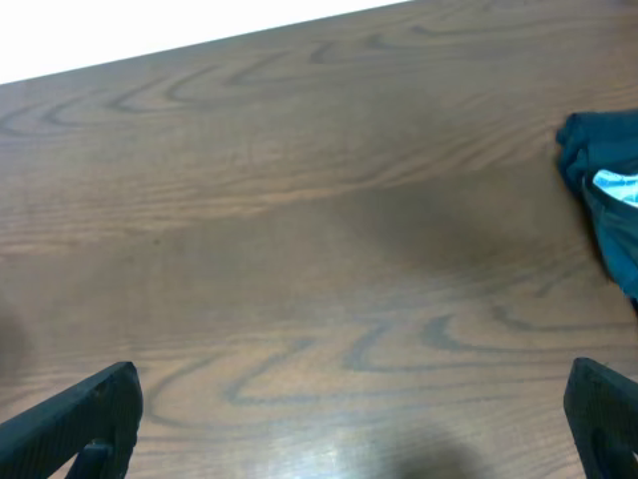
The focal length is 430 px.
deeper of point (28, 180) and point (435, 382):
Point (28, 180)
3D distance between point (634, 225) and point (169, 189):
563 millimeters
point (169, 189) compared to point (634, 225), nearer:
Point (634, 225)
